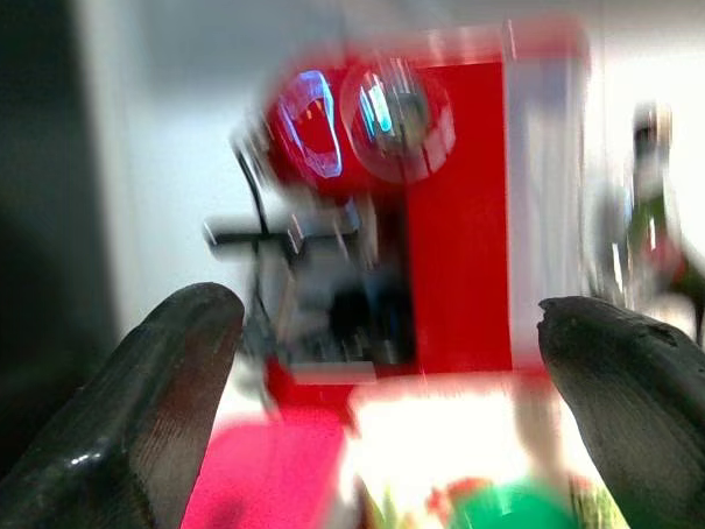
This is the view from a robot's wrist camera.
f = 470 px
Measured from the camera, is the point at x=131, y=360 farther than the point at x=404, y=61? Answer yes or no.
no
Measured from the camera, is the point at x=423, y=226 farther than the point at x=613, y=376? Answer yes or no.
yes
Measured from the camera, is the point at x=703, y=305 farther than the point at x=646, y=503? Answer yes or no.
yes
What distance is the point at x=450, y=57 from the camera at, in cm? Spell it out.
thirty-two centimetres
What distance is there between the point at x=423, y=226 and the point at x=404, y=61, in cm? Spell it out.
eleven centimetres
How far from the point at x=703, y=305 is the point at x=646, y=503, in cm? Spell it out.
forty-four centimetres
